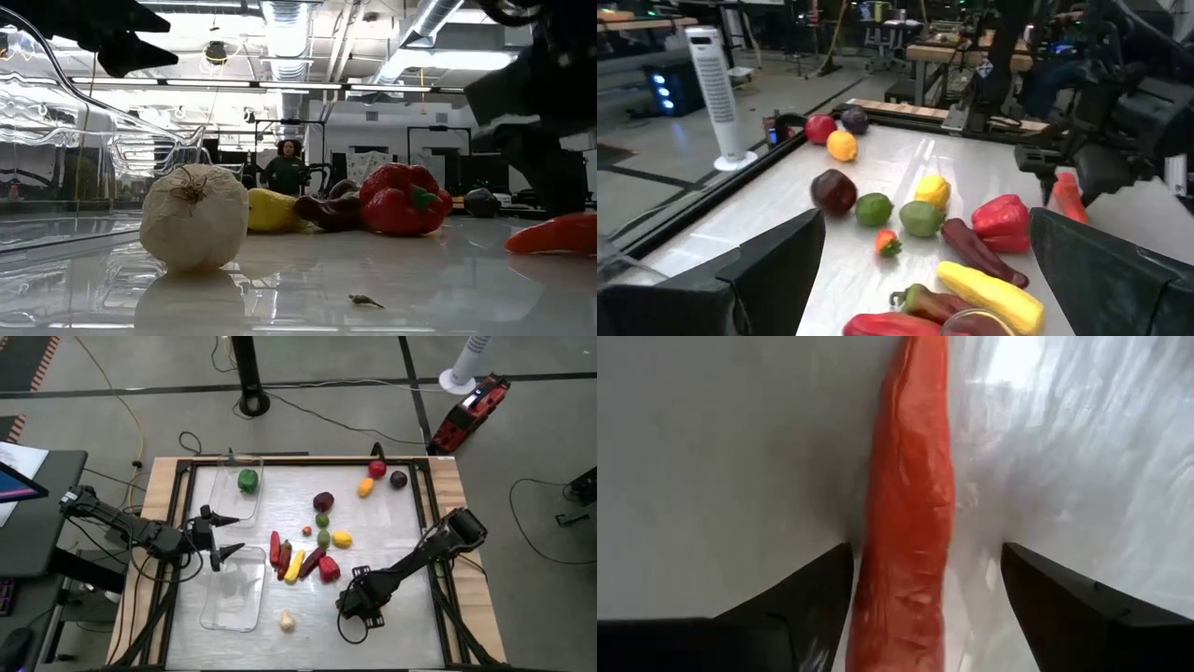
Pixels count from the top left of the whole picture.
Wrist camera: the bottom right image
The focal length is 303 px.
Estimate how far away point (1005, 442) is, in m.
0.098
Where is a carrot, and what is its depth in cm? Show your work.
Location: (910, 513)
Opposite edges: (866, 502), (955, 506)
Apparent size = sqrt((955 - 866)^2 + (506 - 502)^2) = 89 px
Physical size ≈ 2.7 cm
Distance from the camera = focal length * physical size / apparent size = 303 * 2.7 / 89 = 9.2 cm
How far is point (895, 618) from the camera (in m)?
0.097
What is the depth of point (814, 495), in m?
0.108
